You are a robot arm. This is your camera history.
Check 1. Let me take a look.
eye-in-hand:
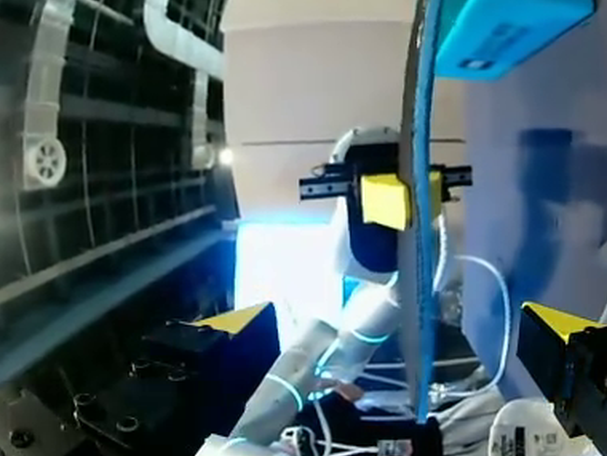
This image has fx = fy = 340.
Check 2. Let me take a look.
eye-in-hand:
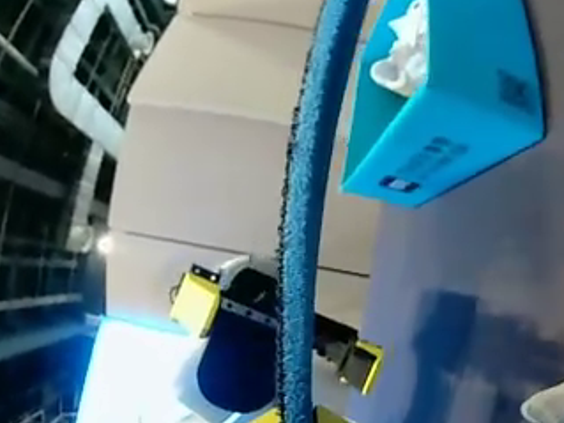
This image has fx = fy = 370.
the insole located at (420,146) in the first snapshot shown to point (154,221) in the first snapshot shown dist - 19.8 feet
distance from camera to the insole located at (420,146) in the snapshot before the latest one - 0.4 feet
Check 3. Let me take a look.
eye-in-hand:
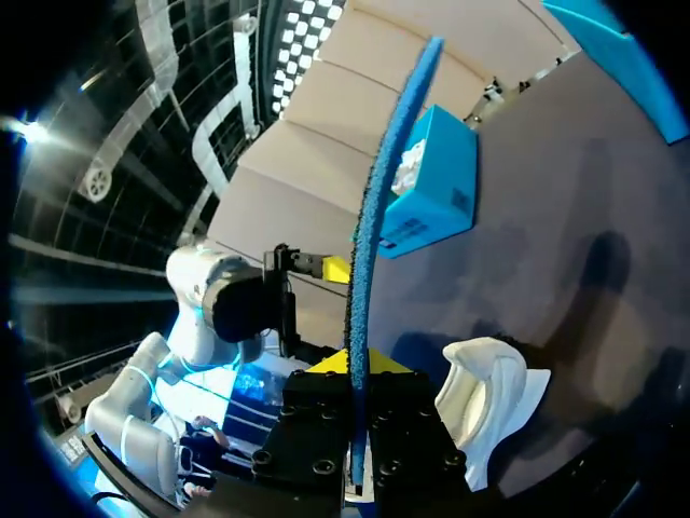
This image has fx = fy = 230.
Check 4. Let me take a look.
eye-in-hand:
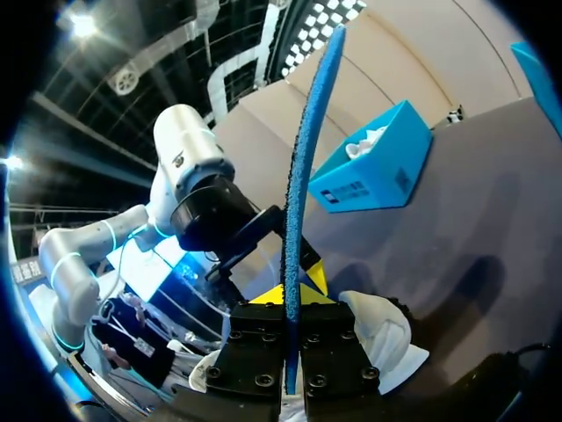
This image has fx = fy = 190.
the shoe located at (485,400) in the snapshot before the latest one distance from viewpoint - 0.5 feet
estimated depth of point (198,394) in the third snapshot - 3.8 feet
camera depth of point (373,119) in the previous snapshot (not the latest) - 6.3 feet
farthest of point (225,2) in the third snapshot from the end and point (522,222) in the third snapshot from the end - point (225,2) in the third snapshot from the end
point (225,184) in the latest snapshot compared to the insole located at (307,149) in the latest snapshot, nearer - the insole located at (307,149) in the latest snapshot
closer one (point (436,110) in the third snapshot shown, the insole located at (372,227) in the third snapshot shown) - the insole located at (372,227) in the third snapshot shown
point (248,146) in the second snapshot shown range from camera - 6.0 feet
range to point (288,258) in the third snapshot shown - 0.7 feet
